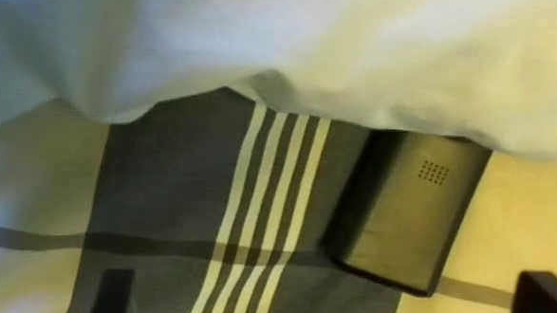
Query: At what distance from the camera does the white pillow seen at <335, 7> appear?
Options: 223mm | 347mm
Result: 223mm
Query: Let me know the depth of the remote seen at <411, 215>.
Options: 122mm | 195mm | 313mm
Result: 313mm
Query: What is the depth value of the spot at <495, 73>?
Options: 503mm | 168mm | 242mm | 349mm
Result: 242mm
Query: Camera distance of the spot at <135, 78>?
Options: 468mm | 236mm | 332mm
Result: 236mm
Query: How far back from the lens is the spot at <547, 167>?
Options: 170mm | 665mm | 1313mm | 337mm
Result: 337mm
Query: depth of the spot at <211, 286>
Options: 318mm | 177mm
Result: 318mm
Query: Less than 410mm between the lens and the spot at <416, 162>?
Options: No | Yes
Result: Yes
